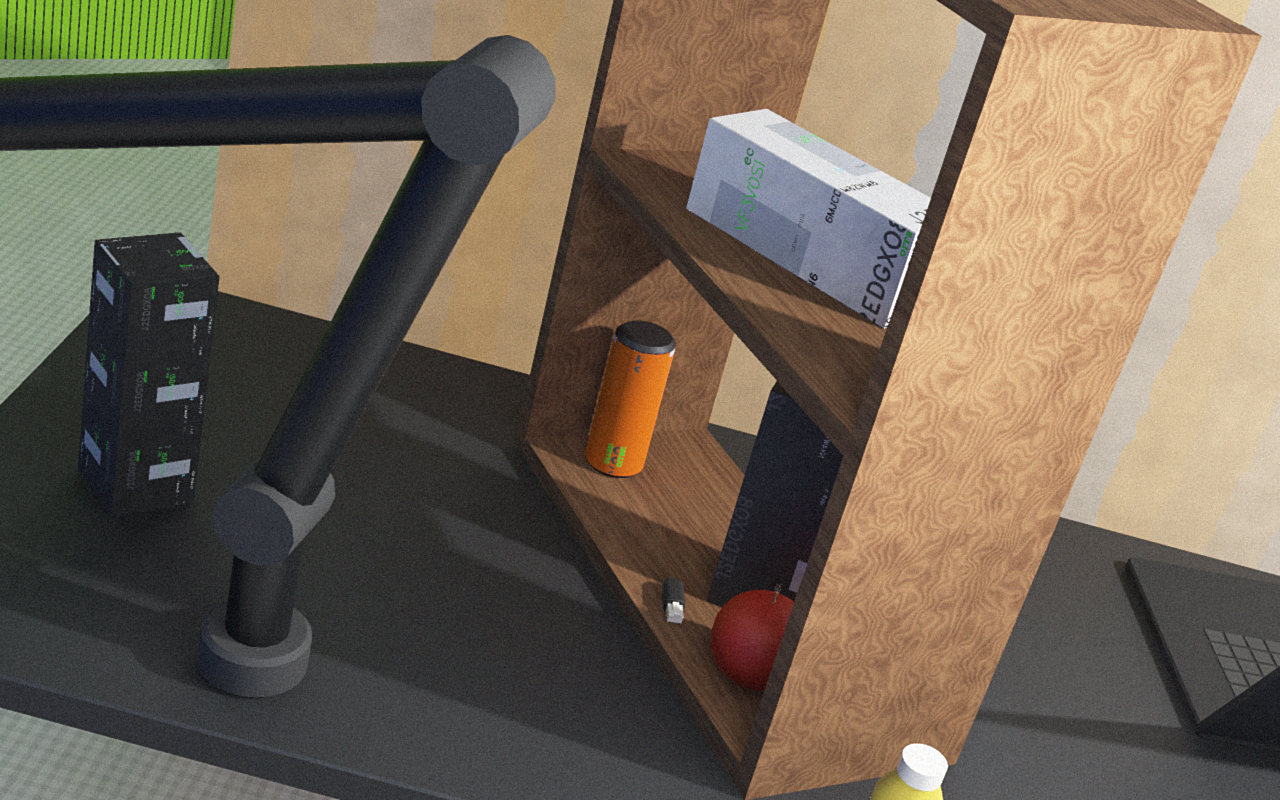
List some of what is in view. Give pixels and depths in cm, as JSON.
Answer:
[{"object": "box", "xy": [809, 208], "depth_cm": 123.8}]

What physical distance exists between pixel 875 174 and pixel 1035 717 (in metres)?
0.46

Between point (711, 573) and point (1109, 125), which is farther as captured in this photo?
point (711, 573)

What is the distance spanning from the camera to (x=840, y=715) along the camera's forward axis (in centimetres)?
120.3

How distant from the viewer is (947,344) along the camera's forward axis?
104.3cm

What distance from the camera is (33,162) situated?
3515mm

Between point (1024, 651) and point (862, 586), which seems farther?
point (1024, 651)

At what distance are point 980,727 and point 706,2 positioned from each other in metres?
0.61

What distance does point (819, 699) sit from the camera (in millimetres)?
1182

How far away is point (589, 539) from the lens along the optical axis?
1417 mm

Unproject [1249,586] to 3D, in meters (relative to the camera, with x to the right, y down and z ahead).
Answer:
(0.569, 0.174, 1.597)

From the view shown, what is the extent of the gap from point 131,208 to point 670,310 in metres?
2.21

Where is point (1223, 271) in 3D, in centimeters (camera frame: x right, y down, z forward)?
(61.1, -13.4, 178.9)

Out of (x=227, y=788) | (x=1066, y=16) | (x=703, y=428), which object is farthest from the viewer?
(x=227, y=788)

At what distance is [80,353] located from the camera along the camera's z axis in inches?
59.52

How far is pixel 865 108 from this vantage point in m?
1.76

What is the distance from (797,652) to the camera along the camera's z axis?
45.05 inches

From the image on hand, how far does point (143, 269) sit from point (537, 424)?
40.5 centimetres
